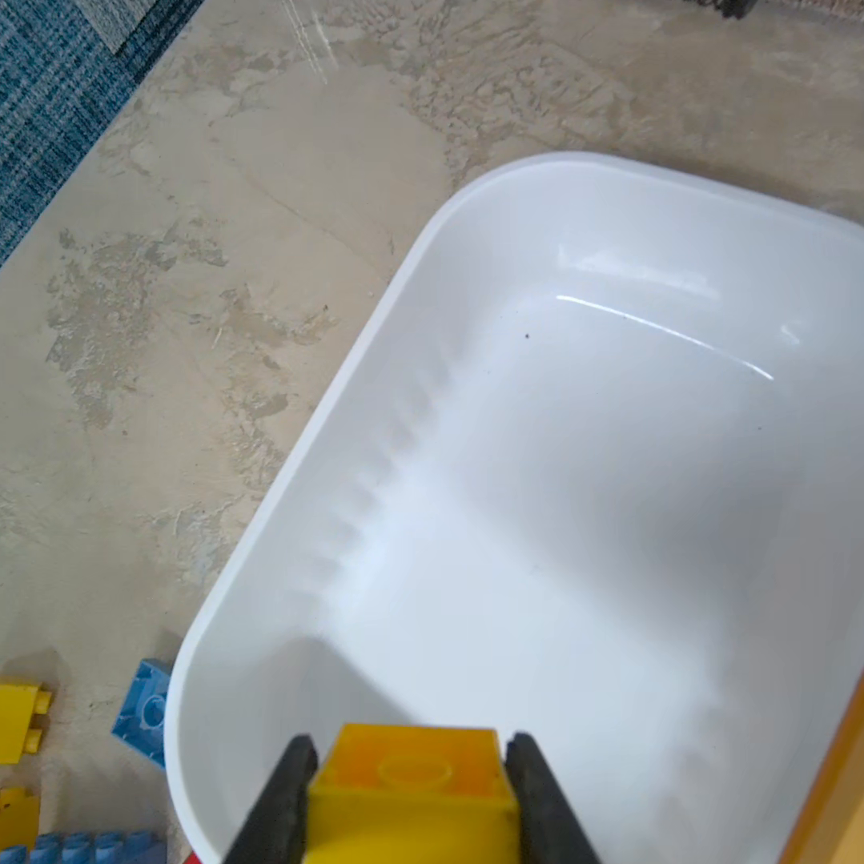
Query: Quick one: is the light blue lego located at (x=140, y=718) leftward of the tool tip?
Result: yes
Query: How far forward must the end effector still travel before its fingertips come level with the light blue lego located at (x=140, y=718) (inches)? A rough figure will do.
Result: 4 in
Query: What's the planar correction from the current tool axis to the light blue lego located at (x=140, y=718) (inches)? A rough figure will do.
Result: 5 in left / 4 in down
